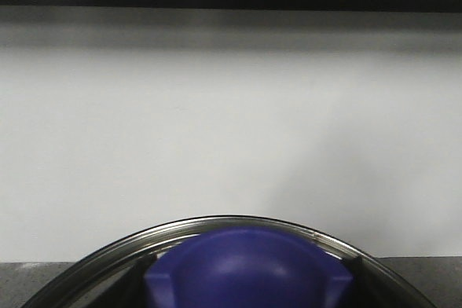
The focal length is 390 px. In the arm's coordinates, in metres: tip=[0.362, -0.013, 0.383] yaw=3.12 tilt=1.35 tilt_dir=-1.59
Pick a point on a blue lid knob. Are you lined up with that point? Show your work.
Blue lid knob: pixel (247, 298)
Spot straight below the gripper: (250, 283)
Offset right in the image ≈ -0.001 m
Offset up in the image ≈ -0.008 m
Image right, in the arm's axes = (cos(yaw), sin(yaw)) = (cos(3.12), sin(3.12)) = (-1.000, 0.022)
Image up, in the arm's axes = (-sin(yaw), cos(yaw)) = (-0.022, -1.000)
Move = offset right × image right + offset up × image up = -0.001 × (-1.000, 0.022) + (-0.008) × (-0.022, -1.000) = (0.001, 0.008) m
New position = tip + move = (0.362, -0.013) + (0.001, 0.008) = (0.363, -0.005) m
Length of the move = √(0.001² + 0.008²) = 0.008 m
Lined up (within 0.02 m)? 0.008 < 0.02, so yes
